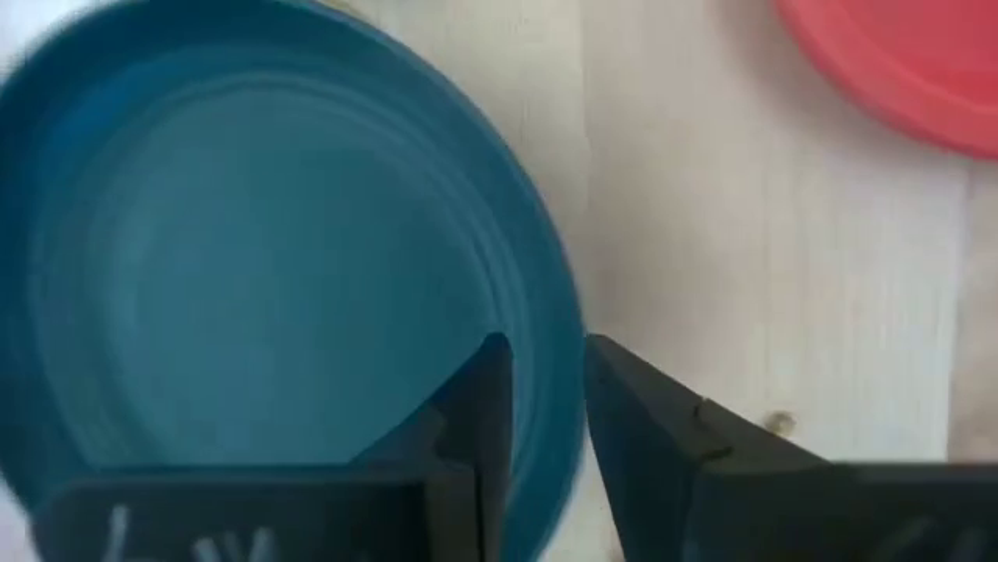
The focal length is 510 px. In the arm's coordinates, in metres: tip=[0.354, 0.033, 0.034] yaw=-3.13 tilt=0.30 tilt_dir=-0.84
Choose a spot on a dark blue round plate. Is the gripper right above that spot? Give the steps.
Dark blue round plate: pixel (234, 267)
Spot straight below the gripper: (556, 327)
Offset right in the image ~ -0.097 m
Offset up in the image ~ 0.015 m
Image right, in the arm's axes = (cos(yaw), sin(yaw)) = (cos(-3.13), sin(-3.13)) = (-1.000, -0.012)
Image up, in the arm's axes = (-sin(yaw), cos(yaw)) = (0.012, -1.000)
Move = offset right * image right + offset up * image up = -0.097 * (-1.000, -0.012) + 0.015 * (0.012, -1.000) = (0.097, -0.014) m
New position = tip + move = (0.354, 0.033) + (0.097, -0.014) = (0.451, 0.019) m
Distance to move = sqrt(0.097**2 + (-0.014)**2) = 0.098 m
Lined up (within 0.02 m)? 0.098 >= 0.02, so no
